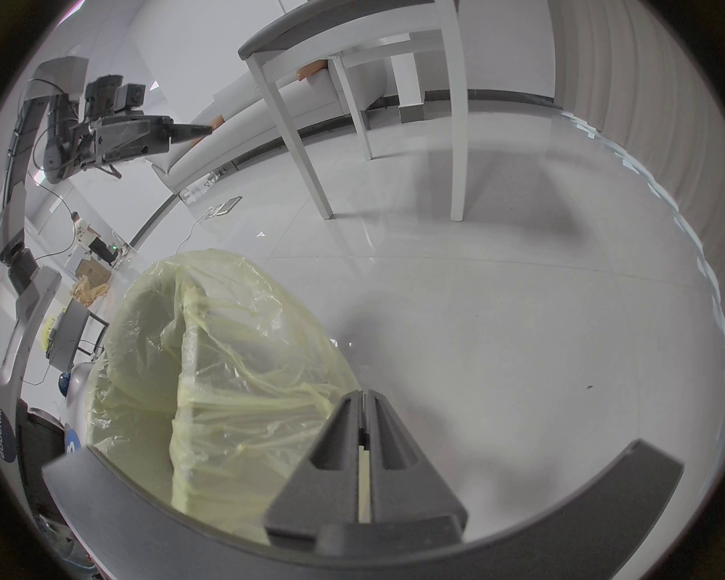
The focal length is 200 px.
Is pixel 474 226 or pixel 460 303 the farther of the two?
pixel 474 226

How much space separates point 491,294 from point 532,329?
8.3 cm

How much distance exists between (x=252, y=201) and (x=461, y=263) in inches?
35.67

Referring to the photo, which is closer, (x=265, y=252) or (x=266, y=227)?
(x=265, y=252)

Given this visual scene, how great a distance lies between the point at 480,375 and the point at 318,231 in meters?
0.469

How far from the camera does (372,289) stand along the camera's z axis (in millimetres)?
356

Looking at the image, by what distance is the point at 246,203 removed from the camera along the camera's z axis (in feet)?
2.665

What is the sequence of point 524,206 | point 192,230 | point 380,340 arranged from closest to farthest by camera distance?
1. point 380,340
2. point 524,206
3. point 192,230

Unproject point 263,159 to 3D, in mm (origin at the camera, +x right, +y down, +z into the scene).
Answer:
(-784, -1038, 1302)

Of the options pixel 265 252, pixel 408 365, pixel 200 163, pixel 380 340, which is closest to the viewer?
pixel 408 365

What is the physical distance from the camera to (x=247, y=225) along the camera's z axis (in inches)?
26.33

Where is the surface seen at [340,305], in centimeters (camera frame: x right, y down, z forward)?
(-3.9, 2.9, 35.6)

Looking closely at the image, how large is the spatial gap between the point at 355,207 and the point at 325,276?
23.0cm

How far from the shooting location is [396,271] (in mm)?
363

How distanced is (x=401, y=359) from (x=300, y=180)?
0.805 m

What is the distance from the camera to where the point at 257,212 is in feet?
2.303

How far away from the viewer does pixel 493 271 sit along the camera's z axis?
0.306 meters

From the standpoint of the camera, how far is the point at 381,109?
1.320 m

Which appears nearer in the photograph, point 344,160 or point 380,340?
point 380,340

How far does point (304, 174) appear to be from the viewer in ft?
1.385

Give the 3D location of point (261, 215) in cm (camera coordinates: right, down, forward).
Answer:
(-37.7, -27.7, 67.1)

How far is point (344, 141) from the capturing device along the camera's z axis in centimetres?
93.3

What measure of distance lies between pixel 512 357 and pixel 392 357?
0.567ft
